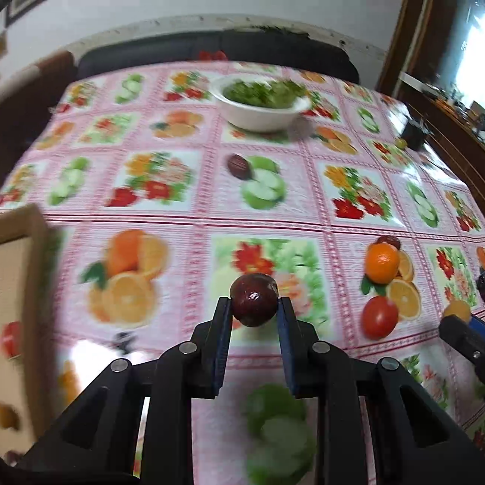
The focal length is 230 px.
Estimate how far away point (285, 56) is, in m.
1.013
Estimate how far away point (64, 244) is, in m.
0.170
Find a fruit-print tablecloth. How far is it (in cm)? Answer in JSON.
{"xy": [190, 223], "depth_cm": 20.4}
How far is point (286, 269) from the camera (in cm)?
19.0
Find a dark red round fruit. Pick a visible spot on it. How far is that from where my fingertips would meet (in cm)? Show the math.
Where the fingertips would meet: pixel (253, 305), depth ≈ 13.1 cm
Dark red round fruit: pixel (253, 304), depth ≈ 11.1 cm
Ahead = object depth − fingertip depth = 11.1 − 13.1 = -2.0 cm
Right of the fingertips ≈ 0.0 cm
Down from the fingertips ≈ -0.5 cm
Straight-line distance = √(ahead² + right² + down²) = √((-2.0)² + 0.0² + (-0.5)²) = 2.1 cm
